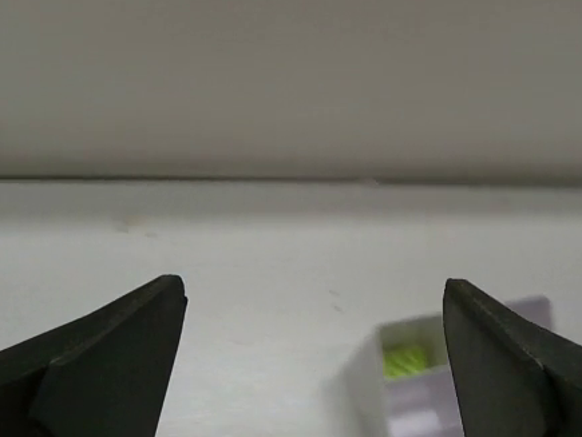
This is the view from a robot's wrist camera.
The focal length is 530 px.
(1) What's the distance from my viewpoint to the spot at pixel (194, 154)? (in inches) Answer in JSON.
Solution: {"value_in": 25.5}
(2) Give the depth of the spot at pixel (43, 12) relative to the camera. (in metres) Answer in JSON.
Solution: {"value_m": 0.462}
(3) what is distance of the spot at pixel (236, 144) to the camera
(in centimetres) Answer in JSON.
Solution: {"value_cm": 63.6}
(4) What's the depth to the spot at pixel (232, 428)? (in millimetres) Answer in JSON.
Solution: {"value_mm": 534}
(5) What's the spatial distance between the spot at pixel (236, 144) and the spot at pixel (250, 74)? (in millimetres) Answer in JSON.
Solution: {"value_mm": 117}
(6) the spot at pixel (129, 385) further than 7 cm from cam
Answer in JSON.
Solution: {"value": true}
